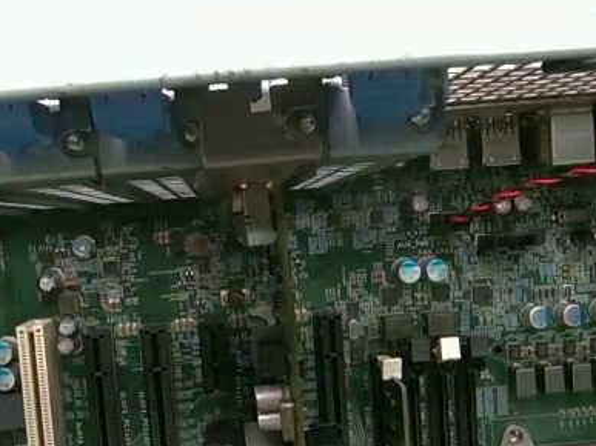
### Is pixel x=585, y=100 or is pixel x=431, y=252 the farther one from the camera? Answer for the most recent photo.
Pixel x=431, y=252.

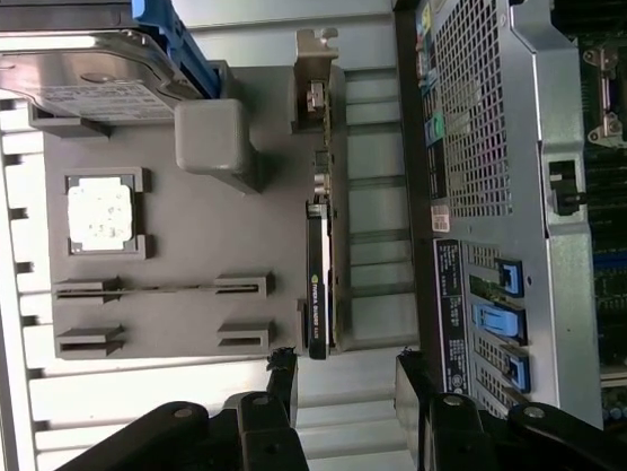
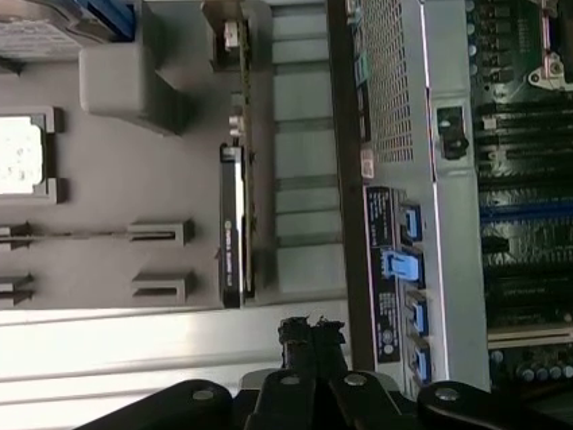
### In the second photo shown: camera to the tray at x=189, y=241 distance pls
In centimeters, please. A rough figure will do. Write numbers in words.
Thirty-two centimetres.

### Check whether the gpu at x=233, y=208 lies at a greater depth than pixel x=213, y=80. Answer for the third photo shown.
No.

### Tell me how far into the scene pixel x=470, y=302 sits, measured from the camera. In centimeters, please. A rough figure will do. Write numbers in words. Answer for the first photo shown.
Twenty-two centimetres.

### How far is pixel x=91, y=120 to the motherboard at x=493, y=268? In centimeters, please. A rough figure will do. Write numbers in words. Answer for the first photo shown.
Seventeen centimetres.

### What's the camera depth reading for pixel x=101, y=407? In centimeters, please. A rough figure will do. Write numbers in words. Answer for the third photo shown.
Thirty-eight centimetres.

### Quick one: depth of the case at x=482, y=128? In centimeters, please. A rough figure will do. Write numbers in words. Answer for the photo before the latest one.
Twenty-one centimetres.

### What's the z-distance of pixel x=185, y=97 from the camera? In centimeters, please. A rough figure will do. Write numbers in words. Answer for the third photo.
Thirty-five centimetres.

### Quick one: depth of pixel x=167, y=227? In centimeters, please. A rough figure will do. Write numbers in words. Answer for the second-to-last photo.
Thirty-two centimetres.

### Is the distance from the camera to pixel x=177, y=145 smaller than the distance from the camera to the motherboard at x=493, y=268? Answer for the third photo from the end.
Yes.

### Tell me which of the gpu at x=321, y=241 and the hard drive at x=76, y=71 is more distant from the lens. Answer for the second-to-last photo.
The gpu.

